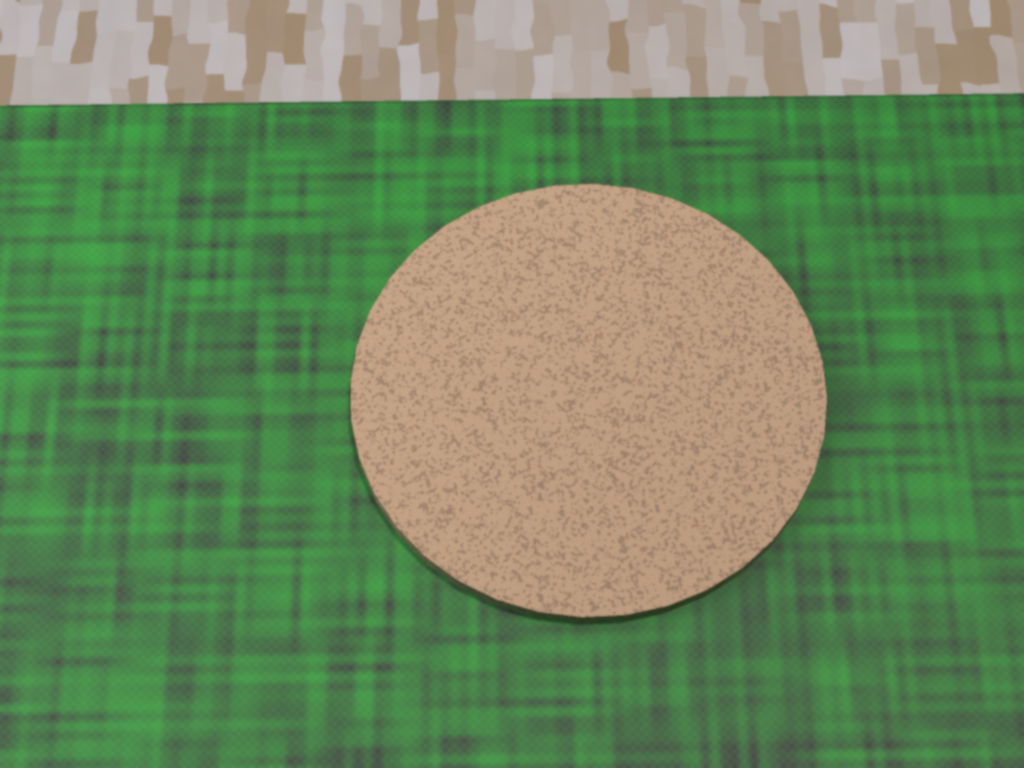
- What distance is the coaster at 588,403 from the camera at in m?
- 0.417 metres.
- Tell me whether the spot at 173,541 is closer to the camera than the spot at 854,33. (Y/N)
- Y.
- Figure out the depth difference between the spot at 35,31 and the closer spot at 970,116
(Unit: m)
- 0.887 metres.
- Tell me the distance between the camera and the spot at 780,416. (Unit: m)
- 0.415 metres.
- how far apart the spot at 173,541 and the coaster at 588,403
(Unit: m)
- 0.086 metres.
- The spot at 658,416: less than 0.3 metres from camera? (Y/N)
- N.
- Please tell me the depth of the spot at 308,265 as seen from the camera. (Unit: m)
- 0.435 metres.
